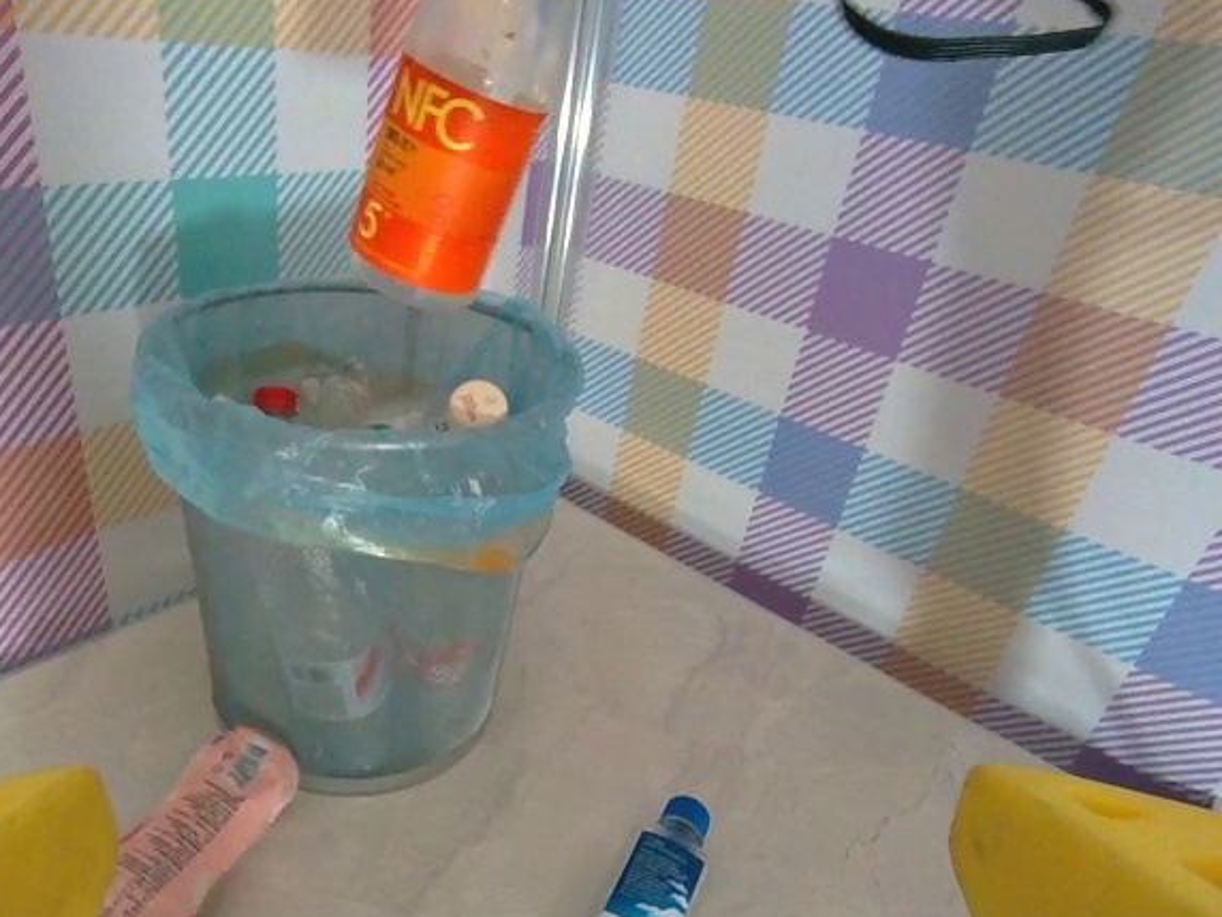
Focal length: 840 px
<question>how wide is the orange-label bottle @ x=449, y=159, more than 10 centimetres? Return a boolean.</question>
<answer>false</answer>
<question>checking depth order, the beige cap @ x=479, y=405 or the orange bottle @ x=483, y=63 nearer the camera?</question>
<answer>the orange bottle</answer>
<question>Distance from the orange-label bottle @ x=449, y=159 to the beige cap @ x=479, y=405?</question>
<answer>around 16.6 centimetres</answer>
